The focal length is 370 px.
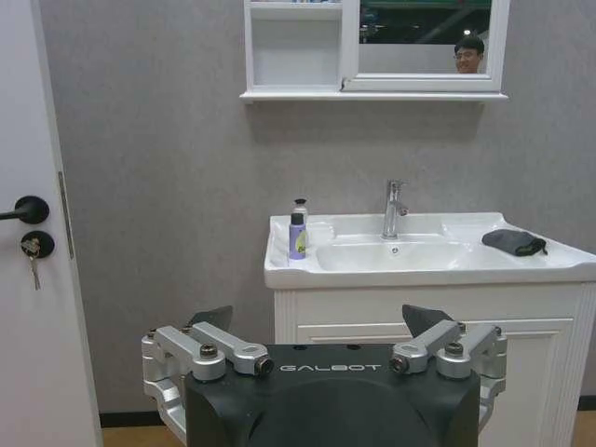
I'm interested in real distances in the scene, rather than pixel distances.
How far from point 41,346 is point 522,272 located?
0.949m

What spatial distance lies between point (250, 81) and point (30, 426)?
2.976 feet

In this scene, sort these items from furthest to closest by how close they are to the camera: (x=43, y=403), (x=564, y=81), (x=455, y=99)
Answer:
1. (x=564, y=81)
2. (x=455, y=99)
3. (x=43, y=403)

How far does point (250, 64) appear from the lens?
958 mm

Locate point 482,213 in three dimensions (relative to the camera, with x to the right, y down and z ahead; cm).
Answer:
(57.3, -4.6, 114.2)

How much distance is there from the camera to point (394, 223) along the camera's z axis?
1.091 m

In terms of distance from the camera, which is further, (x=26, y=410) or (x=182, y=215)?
(x=182, y=215)

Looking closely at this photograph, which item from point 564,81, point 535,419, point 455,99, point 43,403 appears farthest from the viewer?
point 564,81

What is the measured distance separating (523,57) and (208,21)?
0.902m

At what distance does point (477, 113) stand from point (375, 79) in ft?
1.149

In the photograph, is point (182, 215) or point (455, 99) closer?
point (455, 99)

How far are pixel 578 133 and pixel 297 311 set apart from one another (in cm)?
103.5

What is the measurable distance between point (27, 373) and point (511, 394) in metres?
1.008

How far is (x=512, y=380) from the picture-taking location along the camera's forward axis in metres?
0.812

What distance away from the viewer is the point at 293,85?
103.5 centimetres

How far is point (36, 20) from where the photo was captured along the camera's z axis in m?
0.597

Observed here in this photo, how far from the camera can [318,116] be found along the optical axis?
1064mm

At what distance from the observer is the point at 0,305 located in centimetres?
65.0

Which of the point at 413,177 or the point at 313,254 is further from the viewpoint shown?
the point at 413,177

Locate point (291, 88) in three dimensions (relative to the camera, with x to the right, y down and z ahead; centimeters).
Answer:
(-2.4, -39.2, 102.3)

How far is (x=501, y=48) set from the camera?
3.165 feet

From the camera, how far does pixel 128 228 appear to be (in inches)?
43.38

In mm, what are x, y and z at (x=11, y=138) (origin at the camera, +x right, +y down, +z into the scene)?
(-481, -151, 608)
